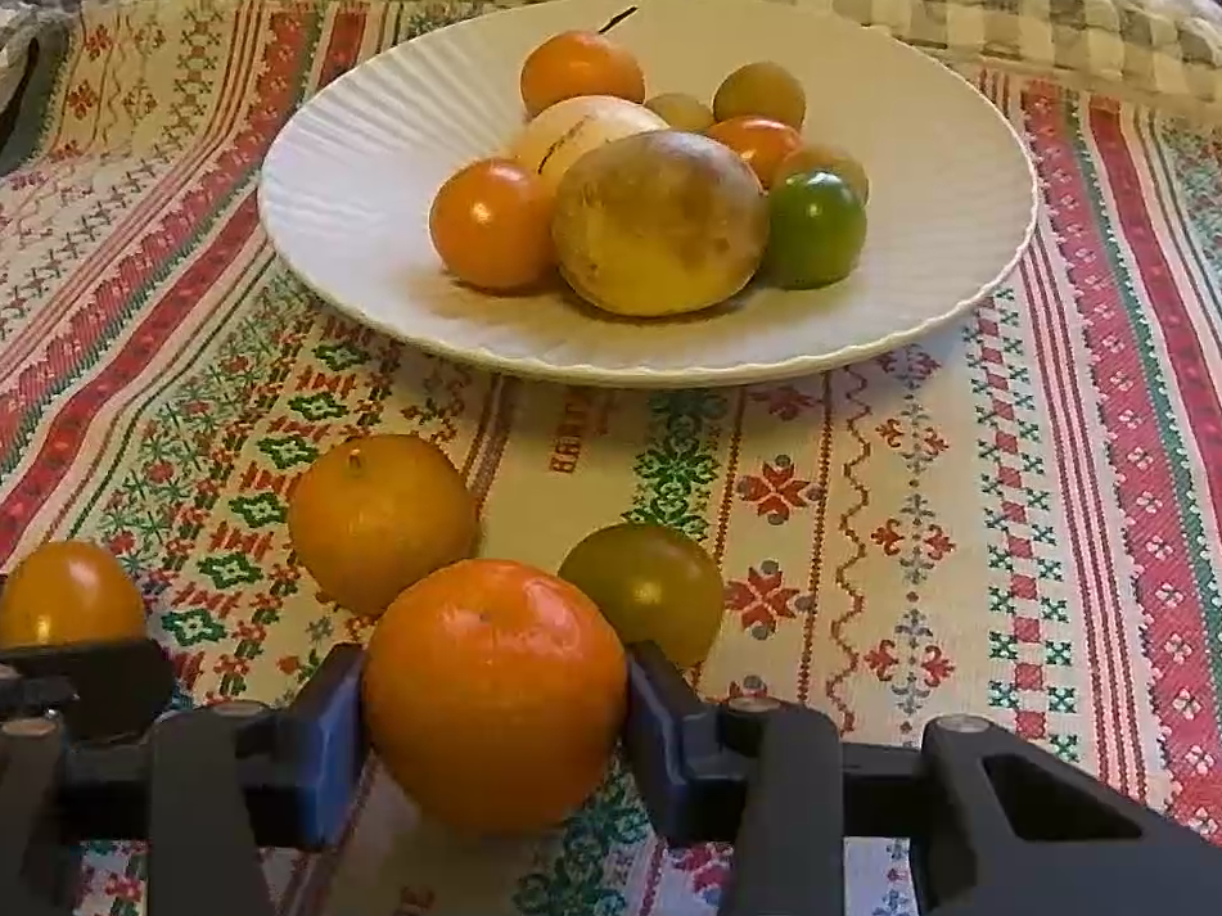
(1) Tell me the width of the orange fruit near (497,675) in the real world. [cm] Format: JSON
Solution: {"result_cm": 3.6}
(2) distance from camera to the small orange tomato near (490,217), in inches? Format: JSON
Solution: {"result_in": 8.8}
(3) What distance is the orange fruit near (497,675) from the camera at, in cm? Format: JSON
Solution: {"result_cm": 11.9}
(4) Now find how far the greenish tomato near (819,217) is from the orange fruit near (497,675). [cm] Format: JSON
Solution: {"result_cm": 15.0}
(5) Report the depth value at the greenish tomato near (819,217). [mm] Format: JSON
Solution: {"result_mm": 216}
